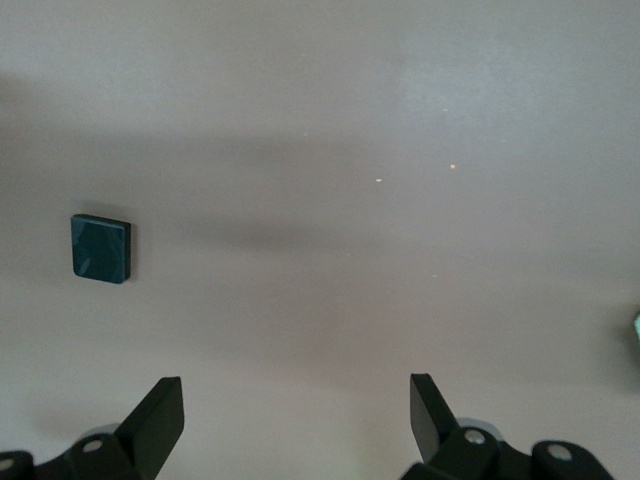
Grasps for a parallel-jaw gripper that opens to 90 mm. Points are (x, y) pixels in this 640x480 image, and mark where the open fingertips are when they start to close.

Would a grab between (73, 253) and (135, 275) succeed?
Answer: Yes

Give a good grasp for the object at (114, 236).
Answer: [[75, 211], [136, 245]]

